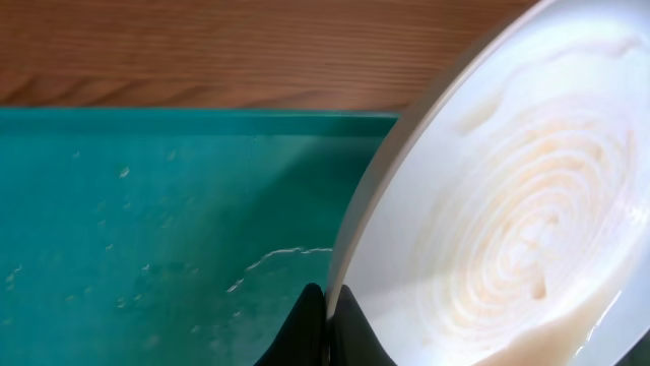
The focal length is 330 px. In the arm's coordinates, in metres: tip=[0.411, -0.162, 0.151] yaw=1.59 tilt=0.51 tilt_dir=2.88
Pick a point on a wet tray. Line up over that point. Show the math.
Wet tray: pixel (153, 204)
Spot straight below the gripper: (293, 234)
Error right in the image ≈ -0.100 m
Error up in the image ≈ 0.022 m
Image right, in the arm's axes = (cos(yaw), sin(yaw)) = (cos(1.59), sin(1.59)) = (-0.019, 1.000)
Image up, in the arm's axes = (-sin(yaw), cos(yaw)) = (-1.000, -0.019)
Move = error right × image right + error up × image up = -0.100 × (-0.019, 1.000) + 0.022 × (-1.000, -0.019) = (-0.020, -0.100) m
Goal = tip + move = (0.411, -0.162) + (-0.020, -0.100) = (0.391, -0.262) m
Length of the move = √((-0.020)² + (-0.100)²) = 0.102 m
Already lined up (within 0.02 m)? 0.102 ≥ 0.02, so no
